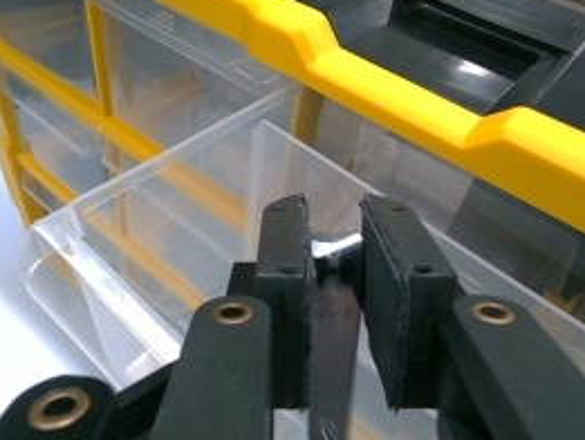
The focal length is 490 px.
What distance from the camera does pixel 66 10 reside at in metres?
0.240

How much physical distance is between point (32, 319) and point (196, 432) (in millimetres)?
418

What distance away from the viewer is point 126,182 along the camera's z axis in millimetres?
124

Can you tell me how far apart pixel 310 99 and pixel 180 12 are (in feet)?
0.199

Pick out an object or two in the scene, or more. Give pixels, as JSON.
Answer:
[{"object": "clear plastic drawer", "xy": [153, 216]}]

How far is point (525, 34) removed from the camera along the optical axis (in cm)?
17.0

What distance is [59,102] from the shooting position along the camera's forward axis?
28.1 centimetres

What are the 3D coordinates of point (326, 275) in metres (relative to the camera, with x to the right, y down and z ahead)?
(0.006, 0.010, 0.091)

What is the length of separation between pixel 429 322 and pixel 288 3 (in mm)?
121

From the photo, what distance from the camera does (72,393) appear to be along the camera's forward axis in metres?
0.059

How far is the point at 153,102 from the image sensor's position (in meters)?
0.233

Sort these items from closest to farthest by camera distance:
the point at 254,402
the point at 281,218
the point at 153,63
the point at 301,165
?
the point at 254,402
the point at 281,218
the point at 301,165
the point at 153,63

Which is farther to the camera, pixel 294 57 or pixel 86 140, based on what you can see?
pixel 86 140

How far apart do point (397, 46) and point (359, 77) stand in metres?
0.030

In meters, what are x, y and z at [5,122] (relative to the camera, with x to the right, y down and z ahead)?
(-0.209, -0.071, 0.351)

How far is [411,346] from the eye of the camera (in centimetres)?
7.7

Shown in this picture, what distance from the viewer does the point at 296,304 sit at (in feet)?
0.252

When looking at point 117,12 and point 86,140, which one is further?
point 86,140
